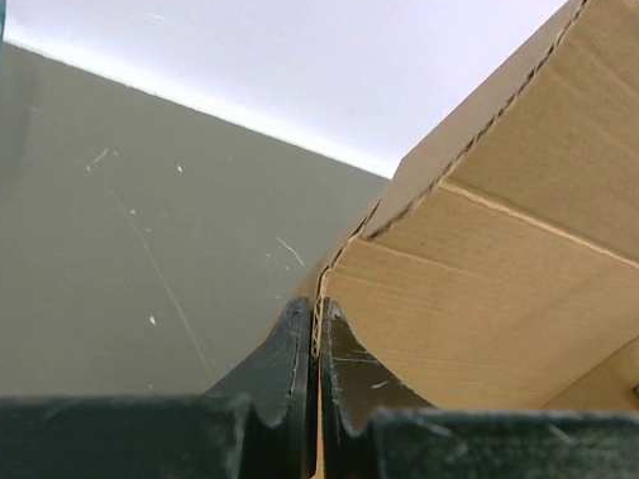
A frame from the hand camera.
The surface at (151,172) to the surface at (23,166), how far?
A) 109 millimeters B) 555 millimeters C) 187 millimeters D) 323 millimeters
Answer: A
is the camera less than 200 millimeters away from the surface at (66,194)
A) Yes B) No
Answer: B
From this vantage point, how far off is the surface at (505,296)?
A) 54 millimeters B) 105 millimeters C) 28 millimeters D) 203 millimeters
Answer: D
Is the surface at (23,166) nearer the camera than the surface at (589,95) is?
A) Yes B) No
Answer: B
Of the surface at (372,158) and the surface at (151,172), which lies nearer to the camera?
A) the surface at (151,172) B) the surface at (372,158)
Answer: A
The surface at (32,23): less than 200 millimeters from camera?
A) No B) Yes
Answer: A
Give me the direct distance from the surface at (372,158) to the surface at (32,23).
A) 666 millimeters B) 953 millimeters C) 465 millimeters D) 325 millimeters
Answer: C
